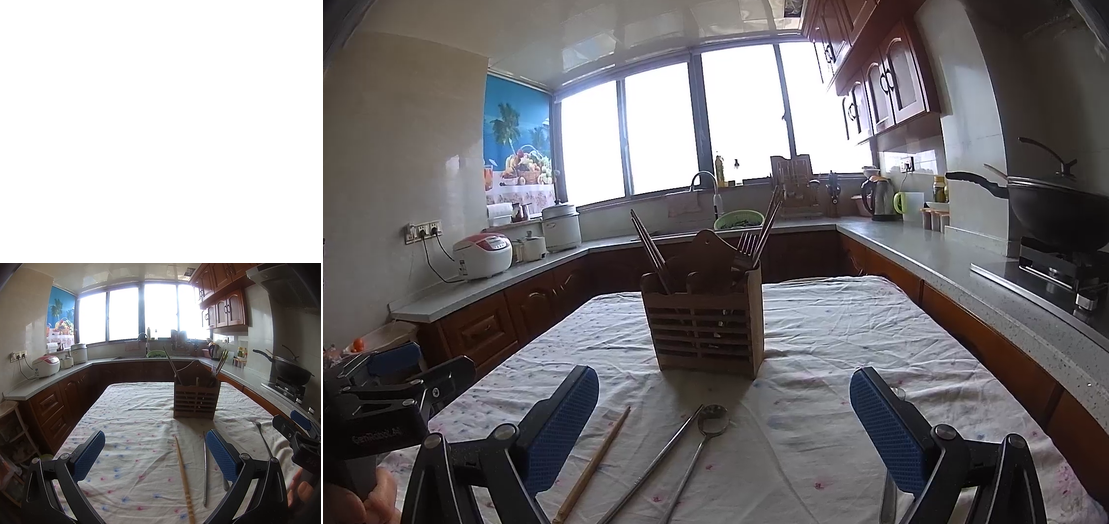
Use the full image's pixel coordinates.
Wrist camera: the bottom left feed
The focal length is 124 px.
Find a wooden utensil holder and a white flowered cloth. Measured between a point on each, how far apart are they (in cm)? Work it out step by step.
Wooden utensil holder: pixel (196, 399), depth ≈ 37.1 cm
White flowered cloth: pixel (130, 423), depth ≈ 37.9 cm
Difference in the image plane ≈ 22.1 cm
Depth difference = 37.9 − 37.1 = 0.8 cm
Total distance = √(difference in the image plane² + depth difference²) = √(22.1² + 0.8²) = 22.1 cm
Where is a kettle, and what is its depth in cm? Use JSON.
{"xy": [213, 353], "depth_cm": 151.1}
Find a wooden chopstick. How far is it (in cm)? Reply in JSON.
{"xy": [183, 475], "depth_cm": 20.7}
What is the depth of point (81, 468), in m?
0.06
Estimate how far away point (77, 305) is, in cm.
164.9
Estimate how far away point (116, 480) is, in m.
0.20
